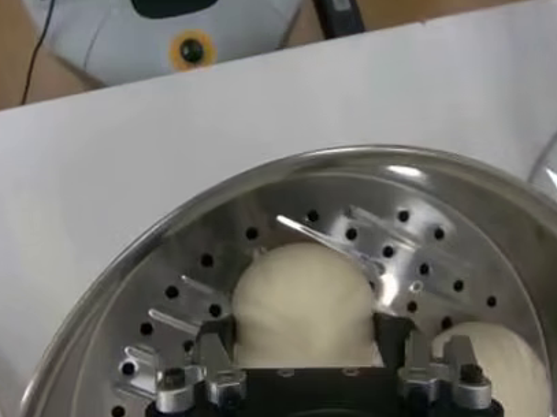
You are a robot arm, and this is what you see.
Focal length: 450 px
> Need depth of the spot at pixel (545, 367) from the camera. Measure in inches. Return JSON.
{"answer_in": 11}
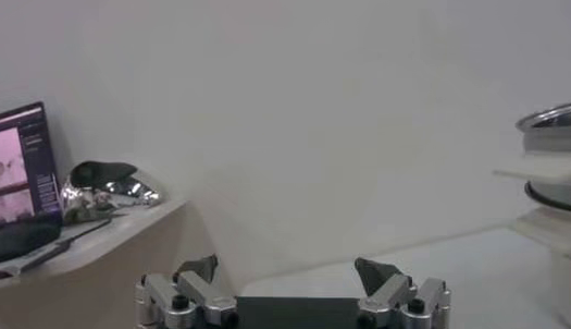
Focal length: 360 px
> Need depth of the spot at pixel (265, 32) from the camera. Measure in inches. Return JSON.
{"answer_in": 27}
